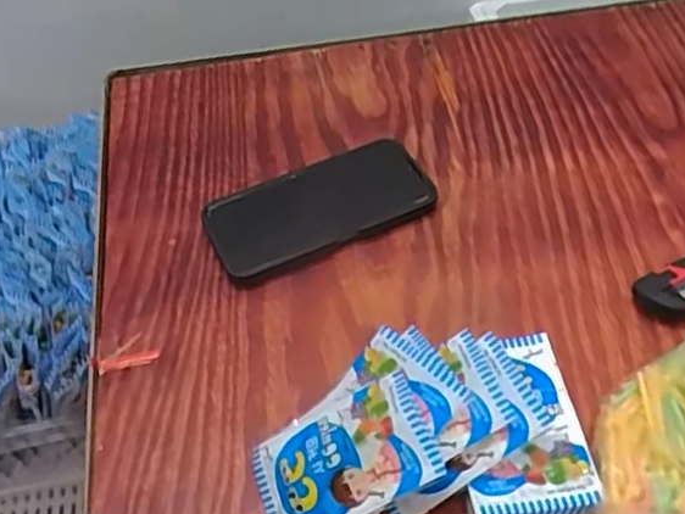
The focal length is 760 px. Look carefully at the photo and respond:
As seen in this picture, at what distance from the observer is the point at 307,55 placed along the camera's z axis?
28.02 inches

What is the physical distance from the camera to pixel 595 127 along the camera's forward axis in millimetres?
634

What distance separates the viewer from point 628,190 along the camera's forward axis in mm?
585

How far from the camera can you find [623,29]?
710 millimetres

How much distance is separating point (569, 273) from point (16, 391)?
412 mm

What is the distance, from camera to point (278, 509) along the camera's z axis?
436mm

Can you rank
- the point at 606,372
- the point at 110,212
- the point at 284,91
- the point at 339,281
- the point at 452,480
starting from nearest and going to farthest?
the point at 452,480
the point at 606,372
the point at 339,281
the point at 110,212
the point at 284,91

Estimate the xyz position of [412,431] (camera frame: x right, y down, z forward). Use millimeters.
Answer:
(38, 95, 424)

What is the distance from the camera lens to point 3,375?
572 mm

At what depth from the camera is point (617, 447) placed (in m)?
0.426

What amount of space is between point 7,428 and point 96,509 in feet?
0.593

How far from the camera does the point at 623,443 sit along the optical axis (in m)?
0.430

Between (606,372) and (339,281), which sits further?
(339,281)

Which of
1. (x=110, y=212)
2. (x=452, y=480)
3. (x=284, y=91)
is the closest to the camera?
(x=452, y=480)

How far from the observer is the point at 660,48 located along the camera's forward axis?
0.692 metres

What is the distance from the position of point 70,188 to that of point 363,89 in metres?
0.277

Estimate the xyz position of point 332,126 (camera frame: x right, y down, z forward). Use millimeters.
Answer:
(-9, -112, 649)

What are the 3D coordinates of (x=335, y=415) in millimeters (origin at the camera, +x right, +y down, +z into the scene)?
(-4, 91, 444)

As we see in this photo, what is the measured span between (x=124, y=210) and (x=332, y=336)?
20.5cm

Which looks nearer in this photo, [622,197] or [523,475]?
[523,475]

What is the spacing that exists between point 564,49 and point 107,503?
54.9cm

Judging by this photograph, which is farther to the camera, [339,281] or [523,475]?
[339,281]

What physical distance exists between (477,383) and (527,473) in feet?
0.176
